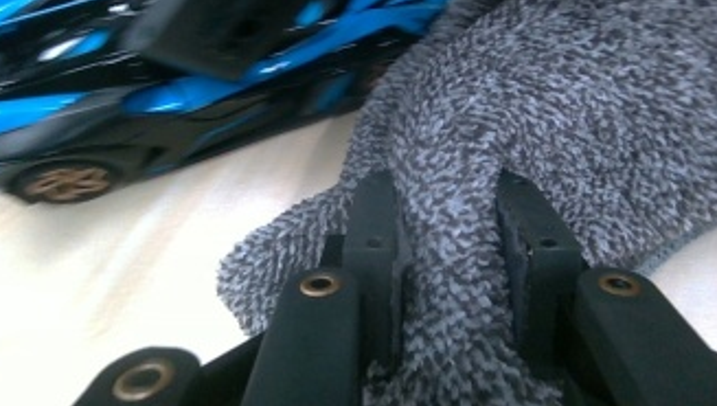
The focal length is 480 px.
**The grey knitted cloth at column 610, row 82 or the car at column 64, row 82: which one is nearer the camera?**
the grey knitted cloth

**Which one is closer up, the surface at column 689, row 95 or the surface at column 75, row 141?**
the surface at column 689, row 95

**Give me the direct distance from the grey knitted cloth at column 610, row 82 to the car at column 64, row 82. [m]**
about 0.126 meters

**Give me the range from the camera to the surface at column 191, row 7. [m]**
about 0.092 meters

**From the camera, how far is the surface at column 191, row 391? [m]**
about 0.059 meters

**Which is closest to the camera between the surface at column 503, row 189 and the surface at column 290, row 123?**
the surface at column 503, row 189

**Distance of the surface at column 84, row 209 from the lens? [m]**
about 0.139 meters

